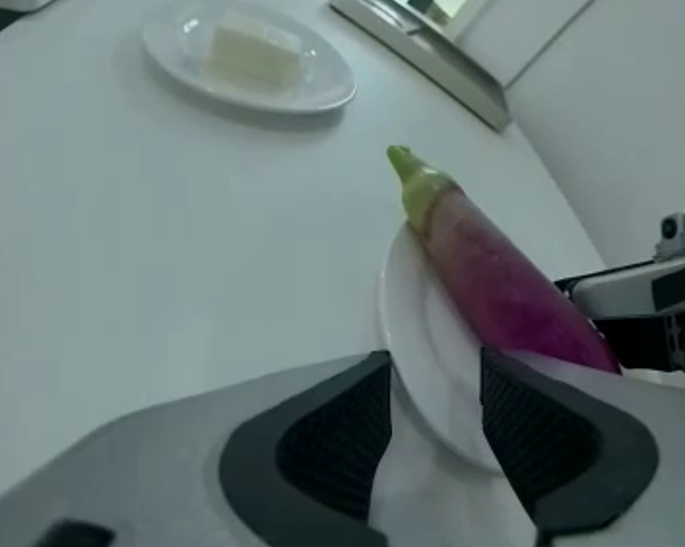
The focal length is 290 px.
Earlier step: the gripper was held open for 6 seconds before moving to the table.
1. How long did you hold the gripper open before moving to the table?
I held it open for 6 seconds.
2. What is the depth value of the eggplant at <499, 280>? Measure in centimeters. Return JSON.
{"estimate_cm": 11.9}
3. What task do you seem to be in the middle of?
Handling a vegetable on a plate
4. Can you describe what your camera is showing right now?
A white table holds a long purple vegetable with a green end resting on a white plate, with a pale block on another white dish farther back and dark gripper fingers in front.
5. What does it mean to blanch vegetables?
Boil briefly, then cool in ice water
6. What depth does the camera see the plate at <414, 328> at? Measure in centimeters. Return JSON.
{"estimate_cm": 13.1}
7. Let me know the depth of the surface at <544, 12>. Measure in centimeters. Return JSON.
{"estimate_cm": 41.1}
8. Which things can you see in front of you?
I can see a purple and green vegetable, two white dishes, a pale block, a metallic-looking object at the table's edge, part of another robotic-looking device and my gripper fingers.
